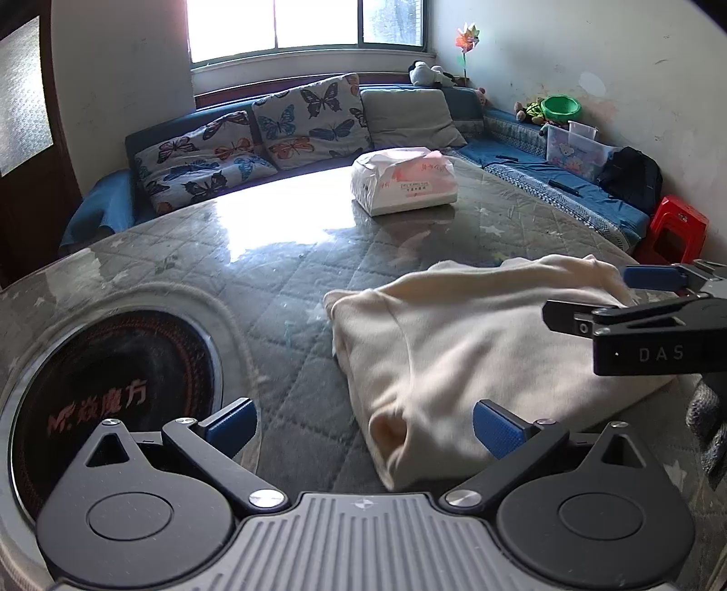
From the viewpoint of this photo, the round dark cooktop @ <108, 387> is 0.214m away.
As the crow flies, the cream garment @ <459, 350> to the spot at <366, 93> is 1.970m.
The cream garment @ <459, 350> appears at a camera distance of 0.204m.
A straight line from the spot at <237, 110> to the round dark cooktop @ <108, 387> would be 1.715m long.
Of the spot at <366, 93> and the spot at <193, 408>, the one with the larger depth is the spot at <366, 93>.
